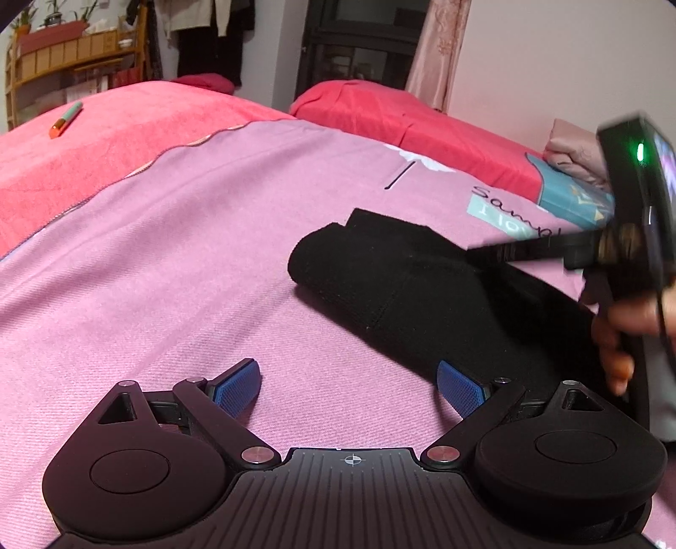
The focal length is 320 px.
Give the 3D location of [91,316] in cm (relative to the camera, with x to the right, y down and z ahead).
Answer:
(-16.0, 1.9, 14.6)

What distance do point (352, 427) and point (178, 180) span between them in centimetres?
25.9

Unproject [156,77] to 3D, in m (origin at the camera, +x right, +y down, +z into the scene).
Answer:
(-0.983, -1.060, 1.102)

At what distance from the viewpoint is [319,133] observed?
1.318ft

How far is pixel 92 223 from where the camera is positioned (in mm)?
190

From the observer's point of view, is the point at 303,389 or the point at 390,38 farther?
the point at 390,38

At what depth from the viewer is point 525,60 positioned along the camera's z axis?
0.960 meters

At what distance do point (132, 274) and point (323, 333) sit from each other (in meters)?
0.140

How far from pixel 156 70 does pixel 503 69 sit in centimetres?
167.2

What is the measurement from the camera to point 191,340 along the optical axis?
15.7 centimetres

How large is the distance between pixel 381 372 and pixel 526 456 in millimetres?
120

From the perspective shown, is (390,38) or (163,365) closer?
(163,365)

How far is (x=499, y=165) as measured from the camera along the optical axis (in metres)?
0.747

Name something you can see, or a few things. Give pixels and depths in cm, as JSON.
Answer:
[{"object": "pink bedspread", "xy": [169, 262], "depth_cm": 19.9}]

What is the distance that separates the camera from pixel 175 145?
28.2 centimetres

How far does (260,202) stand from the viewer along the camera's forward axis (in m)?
0.271

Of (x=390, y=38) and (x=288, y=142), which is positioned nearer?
(x=288, y=142)

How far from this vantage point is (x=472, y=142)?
2.776 ft
